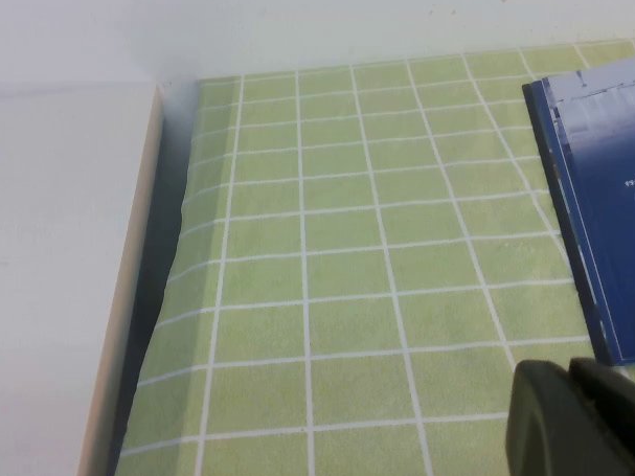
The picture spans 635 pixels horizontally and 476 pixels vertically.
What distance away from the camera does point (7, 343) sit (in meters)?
0.345

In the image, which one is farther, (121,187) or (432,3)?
(432,3)

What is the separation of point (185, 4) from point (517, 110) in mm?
291

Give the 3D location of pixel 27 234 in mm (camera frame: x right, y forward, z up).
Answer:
(-194, 423, 2)

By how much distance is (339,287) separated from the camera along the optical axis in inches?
13.93

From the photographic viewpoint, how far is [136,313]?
1.342 ft

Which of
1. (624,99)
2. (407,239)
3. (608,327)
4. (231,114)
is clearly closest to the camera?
(608,327)

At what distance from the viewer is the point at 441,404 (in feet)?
0.942

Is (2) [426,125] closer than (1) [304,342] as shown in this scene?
No

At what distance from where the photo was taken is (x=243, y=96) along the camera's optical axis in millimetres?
552

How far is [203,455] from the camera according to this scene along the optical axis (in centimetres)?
27.9

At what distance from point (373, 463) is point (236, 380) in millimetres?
80

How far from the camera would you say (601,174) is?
0.394 m

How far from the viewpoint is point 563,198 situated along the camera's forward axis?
388mm

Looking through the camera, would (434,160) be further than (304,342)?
Yes

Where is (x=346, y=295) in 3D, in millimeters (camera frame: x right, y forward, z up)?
(16, 348, -32)

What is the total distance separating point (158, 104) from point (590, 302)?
0.411 m

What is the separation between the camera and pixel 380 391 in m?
0.296

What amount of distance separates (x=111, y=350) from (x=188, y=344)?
4.5 centimetres

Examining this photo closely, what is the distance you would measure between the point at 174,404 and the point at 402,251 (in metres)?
0.157

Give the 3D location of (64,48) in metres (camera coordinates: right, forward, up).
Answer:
(-0.226, 0.565, 0.169)

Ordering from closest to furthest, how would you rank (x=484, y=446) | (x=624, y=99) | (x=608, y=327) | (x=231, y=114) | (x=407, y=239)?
(x=484, y=446)
(x=608, y=327)
(x=407, y=239)
(x=624, y=99)
(x=231, y=114)

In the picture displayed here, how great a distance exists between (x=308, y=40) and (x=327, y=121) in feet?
0.345
